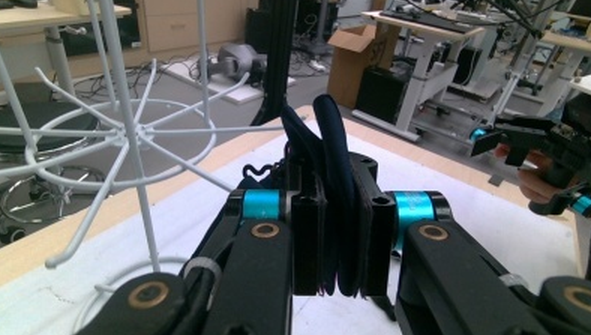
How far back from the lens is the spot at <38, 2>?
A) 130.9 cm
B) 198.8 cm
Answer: A
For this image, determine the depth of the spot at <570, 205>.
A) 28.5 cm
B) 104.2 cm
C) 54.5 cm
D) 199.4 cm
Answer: A
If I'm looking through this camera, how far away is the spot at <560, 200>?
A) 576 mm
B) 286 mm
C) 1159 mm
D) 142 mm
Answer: B
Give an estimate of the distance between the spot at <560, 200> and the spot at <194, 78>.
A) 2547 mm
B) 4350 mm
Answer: A
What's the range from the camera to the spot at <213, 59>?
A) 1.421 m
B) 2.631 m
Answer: B
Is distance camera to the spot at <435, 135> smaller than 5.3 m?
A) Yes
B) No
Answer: A
